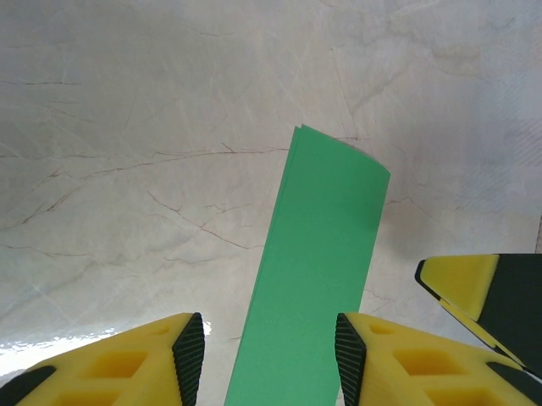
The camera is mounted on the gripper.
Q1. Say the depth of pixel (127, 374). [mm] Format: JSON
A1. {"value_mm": 71}

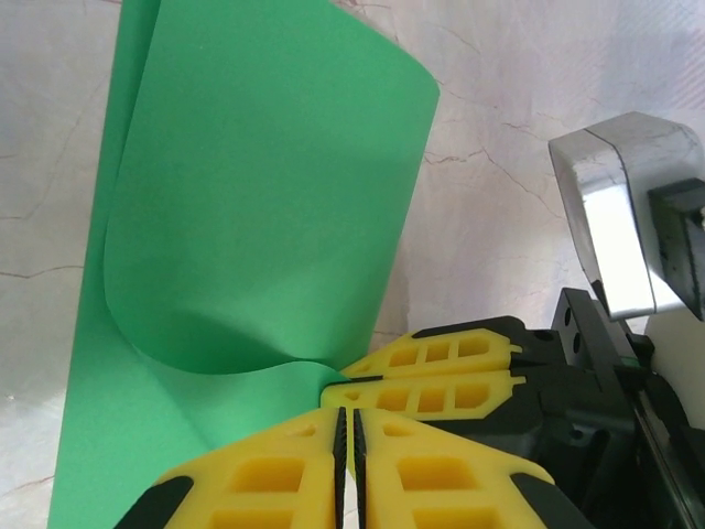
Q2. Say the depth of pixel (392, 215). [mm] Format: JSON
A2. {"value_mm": 151}

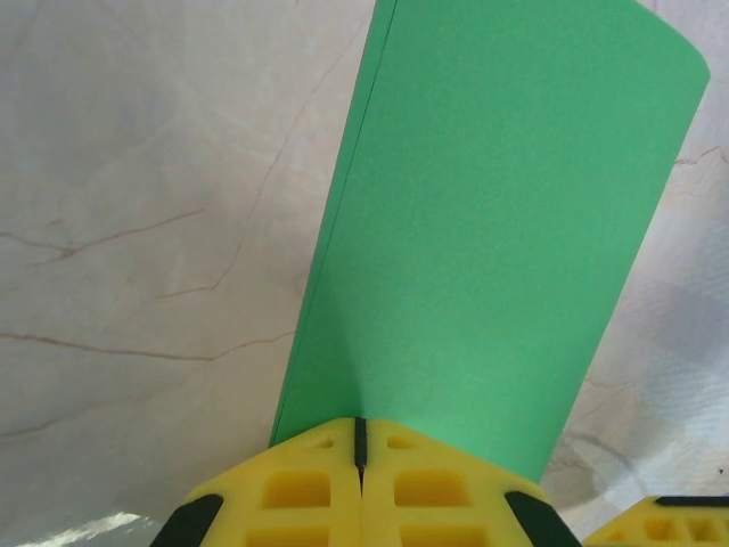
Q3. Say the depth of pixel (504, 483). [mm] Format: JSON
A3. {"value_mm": 64}

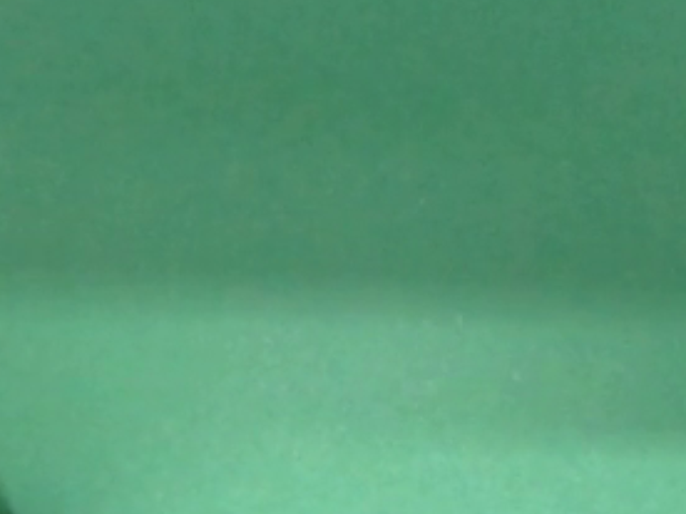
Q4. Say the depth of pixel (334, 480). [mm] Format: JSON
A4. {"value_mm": 88}

